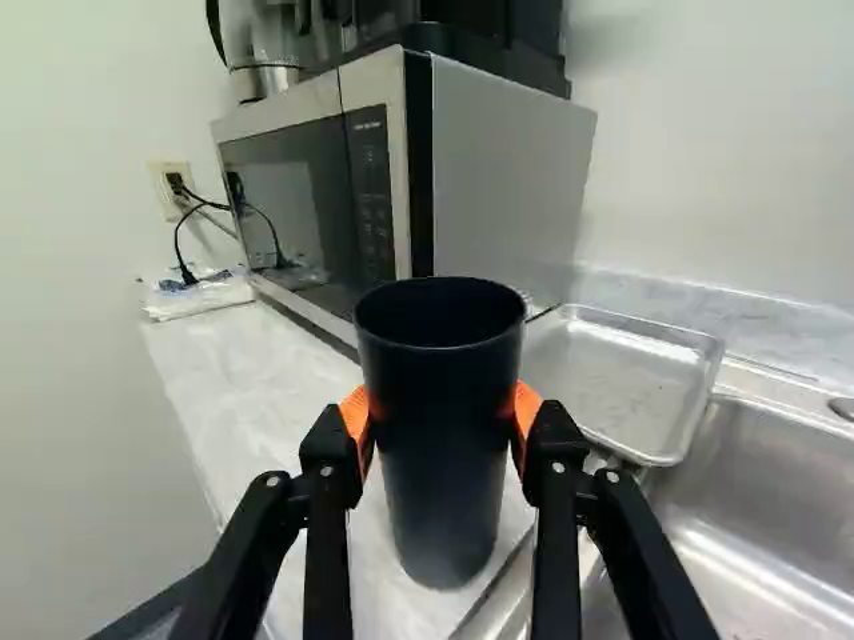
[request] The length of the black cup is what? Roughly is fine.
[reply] 0.18 metres
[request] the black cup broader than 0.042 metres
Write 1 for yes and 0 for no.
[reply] 1
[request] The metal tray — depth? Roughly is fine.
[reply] 0.43 metres
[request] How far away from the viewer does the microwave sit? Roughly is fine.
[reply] 0.34 metres
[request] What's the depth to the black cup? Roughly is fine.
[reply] 0.13 metres
